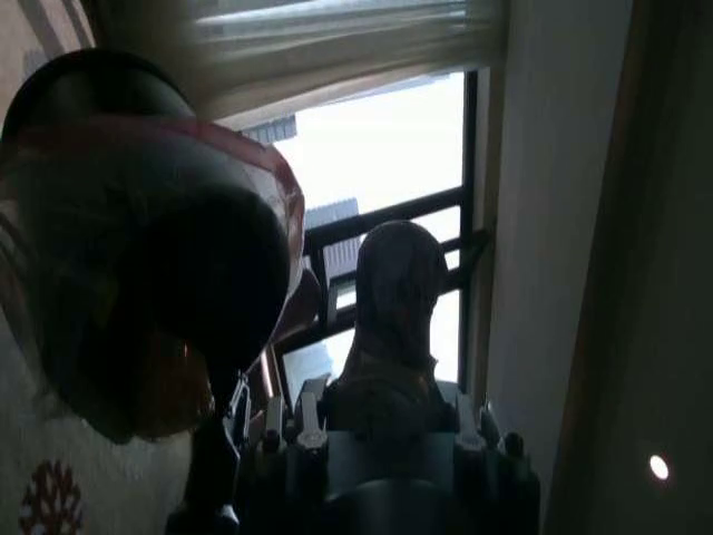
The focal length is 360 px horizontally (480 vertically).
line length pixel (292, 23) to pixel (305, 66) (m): 0.160
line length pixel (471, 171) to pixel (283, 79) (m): 1.499
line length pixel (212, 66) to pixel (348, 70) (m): 0.692
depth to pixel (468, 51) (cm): 217.5
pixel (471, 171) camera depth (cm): 269.7
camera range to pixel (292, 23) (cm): 181.8
